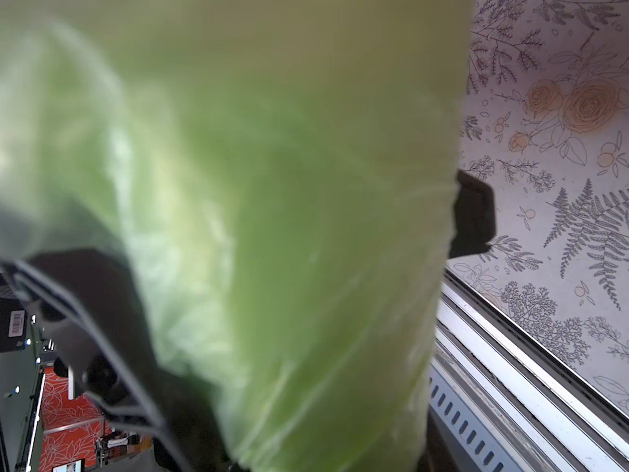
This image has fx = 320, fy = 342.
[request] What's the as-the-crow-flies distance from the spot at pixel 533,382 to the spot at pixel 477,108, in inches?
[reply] 10.3 in
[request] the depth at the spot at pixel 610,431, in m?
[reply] 0.227 m
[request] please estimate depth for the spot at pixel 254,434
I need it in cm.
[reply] 6.3 cm
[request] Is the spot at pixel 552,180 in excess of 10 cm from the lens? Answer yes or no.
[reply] yes
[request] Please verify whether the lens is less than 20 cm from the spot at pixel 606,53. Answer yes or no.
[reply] no
